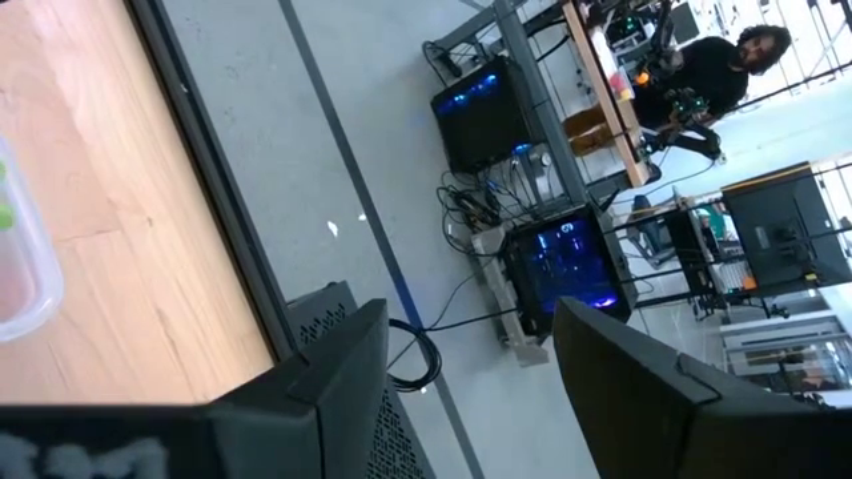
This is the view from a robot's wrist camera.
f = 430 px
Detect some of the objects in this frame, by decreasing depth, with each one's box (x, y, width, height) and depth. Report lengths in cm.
1. black office chair: [627, 196, 49, 74], 265.6 cm
2. black computer tower: [431, 56, 113, 117], 225.6 cm
3. black monitor: [724, 164, 128, 131], 204.0 cm
4. wooden workbench: [562, 1, 88, 187], 200.3 cm
5. coiled black cable: [389, 309, 129, 84], 134.8 cm
6. wooden workbench: [0, 0, 272, 403], 28.6 cm
7. clear plastic container: [0, 141, 64, 201], 20.6 cm

